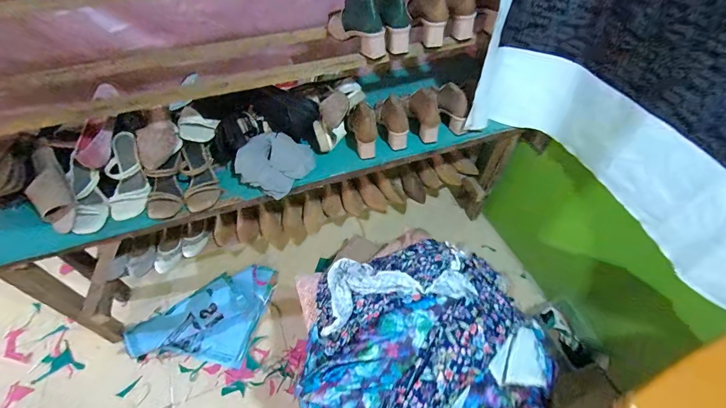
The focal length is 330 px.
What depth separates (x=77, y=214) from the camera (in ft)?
2.63

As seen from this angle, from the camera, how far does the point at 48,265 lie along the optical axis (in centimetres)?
128.8

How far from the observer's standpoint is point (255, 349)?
120.3 cm

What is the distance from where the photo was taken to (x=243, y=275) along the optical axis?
1.34 meters

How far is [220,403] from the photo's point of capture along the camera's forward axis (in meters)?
1.12

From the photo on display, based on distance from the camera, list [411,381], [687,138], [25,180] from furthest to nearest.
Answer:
1. [25,180]
2. [687,138]
3. [411,381]

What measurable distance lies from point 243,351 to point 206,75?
3.079 ft

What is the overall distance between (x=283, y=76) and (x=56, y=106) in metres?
0.61

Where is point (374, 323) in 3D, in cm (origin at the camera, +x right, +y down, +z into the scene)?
(2.5, 25.0, 68.9)

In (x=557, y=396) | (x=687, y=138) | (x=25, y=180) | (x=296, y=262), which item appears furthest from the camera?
(x=296, y=262)

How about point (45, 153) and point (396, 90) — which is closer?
point (45, 153)

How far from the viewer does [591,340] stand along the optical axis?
1.14 metres

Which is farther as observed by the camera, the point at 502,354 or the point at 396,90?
the point at 396,90

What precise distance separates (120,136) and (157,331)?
74.4 centimetres

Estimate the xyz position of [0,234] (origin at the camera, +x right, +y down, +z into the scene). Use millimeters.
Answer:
(-826, 70, 765)

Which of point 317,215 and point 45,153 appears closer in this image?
point 45,153

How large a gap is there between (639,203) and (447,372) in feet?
2.14

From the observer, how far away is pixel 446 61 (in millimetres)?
1119

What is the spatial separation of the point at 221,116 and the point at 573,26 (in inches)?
38.21

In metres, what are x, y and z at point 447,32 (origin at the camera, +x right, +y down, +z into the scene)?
(0.224, -0.451, 0.864)

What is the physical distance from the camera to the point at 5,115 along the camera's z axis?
0.83 meters

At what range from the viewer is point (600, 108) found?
2.811 ft

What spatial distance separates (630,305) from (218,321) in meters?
1.44
